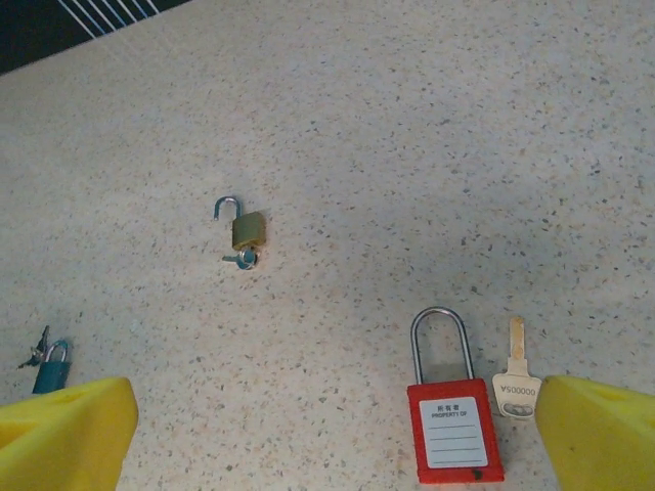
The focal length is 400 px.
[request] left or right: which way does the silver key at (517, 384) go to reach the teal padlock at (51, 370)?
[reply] left
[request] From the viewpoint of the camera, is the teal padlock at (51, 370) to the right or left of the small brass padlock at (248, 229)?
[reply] left
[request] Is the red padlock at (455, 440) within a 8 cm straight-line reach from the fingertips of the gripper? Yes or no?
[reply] No
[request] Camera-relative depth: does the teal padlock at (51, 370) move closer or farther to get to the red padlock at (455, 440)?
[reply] closer
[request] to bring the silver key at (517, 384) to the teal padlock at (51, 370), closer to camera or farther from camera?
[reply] farther
